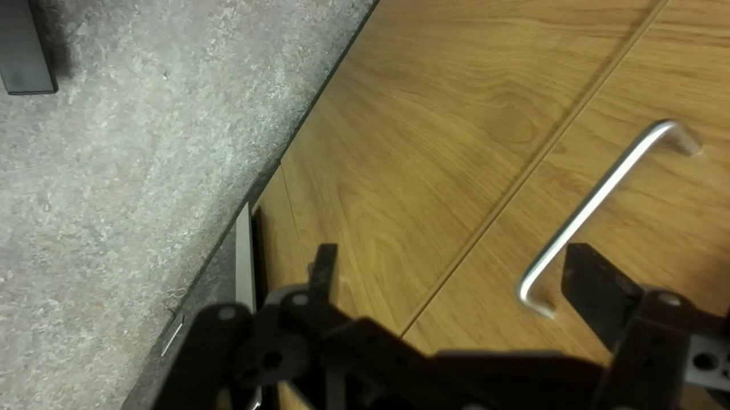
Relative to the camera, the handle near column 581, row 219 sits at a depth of 195 mm.
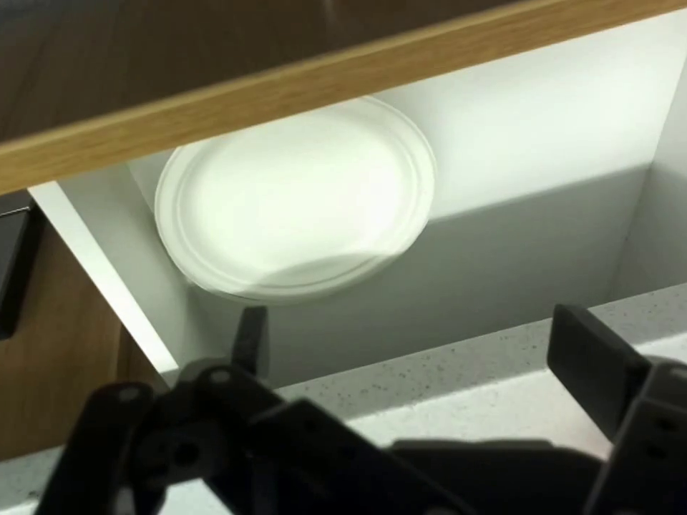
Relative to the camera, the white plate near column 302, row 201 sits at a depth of 349 mm.
